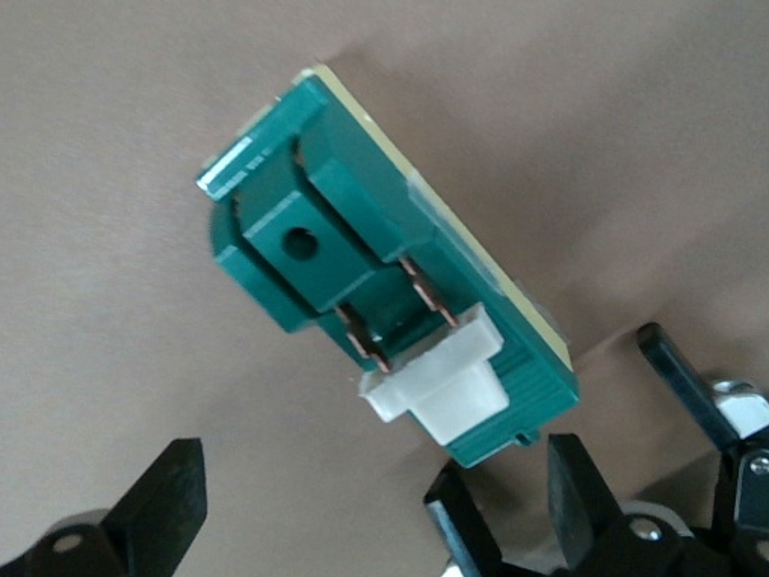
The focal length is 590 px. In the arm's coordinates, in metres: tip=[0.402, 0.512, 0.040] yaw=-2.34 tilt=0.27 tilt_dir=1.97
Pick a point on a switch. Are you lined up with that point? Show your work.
Switch: pixel (382, 277)
Going straight down, the gripper lands at: (395, 368)
Offset right in the picture: about 0.004 m
Offset up in the picture: about 0.052 m
Picture right, in the arm's axes = (cos(yaw), sin(yaw)) = (cos(-2.34), sin(-2.34)) = (-0.696, -0.718)
Picture up, in the arm's axes = (-sin(yaw), cos(yaw)) = (0.718, -0.696)
Move = offset right * picture right + offset up * picture up = 0.004 * (-0.696, -0.718) + 0.052 * (0.718, -0.696) = (0.035, -0.039) m
Goal = tip + move = (0.402, 0.512) + (0.035, -0.039) = (0.437, 0.473) m
Length of the move = sqrt(0.035^2 + (-0.039)^2) = 0.052 m
Lined up (within 0.02 m)? 0.052 >= 0.02, so no
